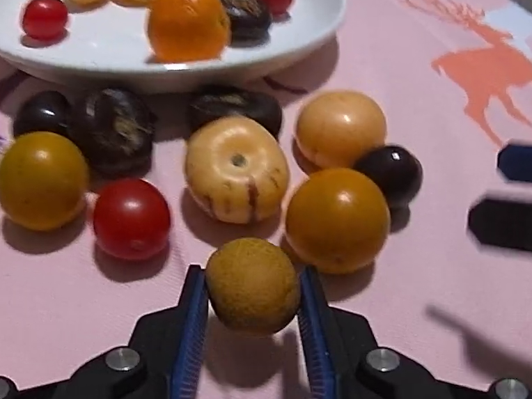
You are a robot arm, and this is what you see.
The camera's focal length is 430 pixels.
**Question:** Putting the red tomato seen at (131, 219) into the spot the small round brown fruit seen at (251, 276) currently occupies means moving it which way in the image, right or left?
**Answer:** right

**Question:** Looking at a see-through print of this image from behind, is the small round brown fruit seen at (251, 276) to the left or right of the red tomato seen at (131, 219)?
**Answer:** left

